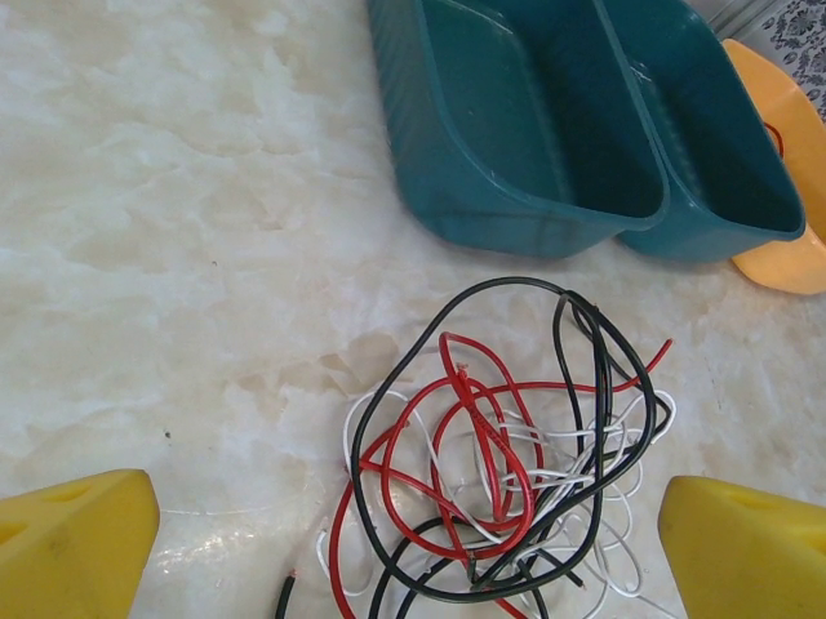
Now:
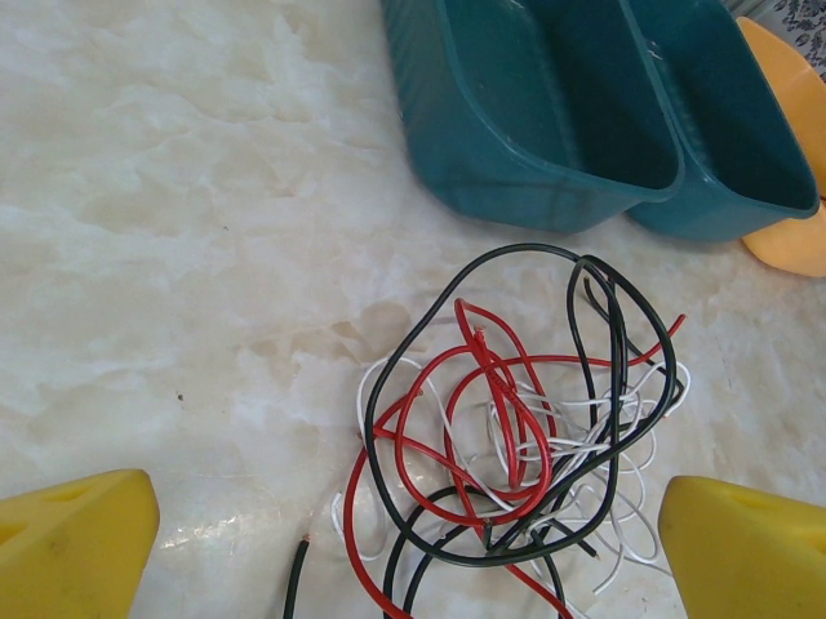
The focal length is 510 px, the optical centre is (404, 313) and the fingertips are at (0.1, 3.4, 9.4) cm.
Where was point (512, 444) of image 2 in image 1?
[496, 477]
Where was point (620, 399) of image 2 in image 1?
[604, 430]
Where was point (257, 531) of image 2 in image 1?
[243, 568]
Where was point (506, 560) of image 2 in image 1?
[492, 595]
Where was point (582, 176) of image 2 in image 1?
[566, 207]
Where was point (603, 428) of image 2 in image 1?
[588, 458]
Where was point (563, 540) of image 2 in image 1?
[550, 573]
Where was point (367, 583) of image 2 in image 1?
[350, 618]
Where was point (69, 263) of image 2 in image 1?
[57, 303]
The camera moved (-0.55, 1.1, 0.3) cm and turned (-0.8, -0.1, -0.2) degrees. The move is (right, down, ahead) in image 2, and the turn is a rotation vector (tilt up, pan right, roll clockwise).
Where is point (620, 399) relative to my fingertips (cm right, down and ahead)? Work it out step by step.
Match in image 1: (604, 430)
Lens distortion: small
With the camera's turn undone = (604, 430) rotated by (0.8, 0.1, 0.2) degrees = (604, 423)
Shift in y = 423 - 399 = 24 px
Pixels from centre = 423 - 313 = 110 px
Depth = (focal length × move down - pixels from centre × move ahead) / shift = (510 × 1.1 - 110 × 0.3) / 24 = (561 - 33) / 24 = 528 / 24 = 22.0 cm
Right of the camera = (x - centre x) × depth / focal length = (620 - 404) × 22.0 / 510 = 9.3 cm
Down from the camera = (y - centre y) × depth / focal length = (399 - 313) × 22.0 / 510 = 3.7 cm
Offset = (right, down, depth) - fingertips = (9.3, 3.7, 22.0) - (0.1, 3.4, 9.4) = (9.2, 0.3, 12.6) cm
Between the fingers? no
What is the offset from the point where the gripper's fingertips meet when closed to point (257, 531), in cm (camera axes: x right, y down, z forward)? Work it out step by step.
Match in image 1: (243, 568)
Lens distortion: small
With the camera's turn undone = (243, 568) rotated by (0.8, 0.1, 0.2) degrees = (244, 558)
Shift in y = 558 - 531 = 27 px
Pixels from centre = 558 - 313 = 245 px
Depth = (focal length × move down - pixels from centre × move ahead) / shift = (510 × 1.1 - 245 × 0.3) / 27 = (561 - 73.5) / 27 = 487.5 / 27 = 18.1 cm
Right of the camera = (x - centre x) × depth / focal length = (257 - 404) × 18.1 / 510 = -5.2 cm
Down from the camera = (y - centre y) × depth / focal length = (531 - 313) × 18.1 / 510 = 7.7 cm
Offset = (right, down, depth) - fingertips = (-5.2, 7.7, 18.1) - (0.1, 3.4, 9.4) = (-5.3, 4.3, 8.7) cm
Between the fingers? no
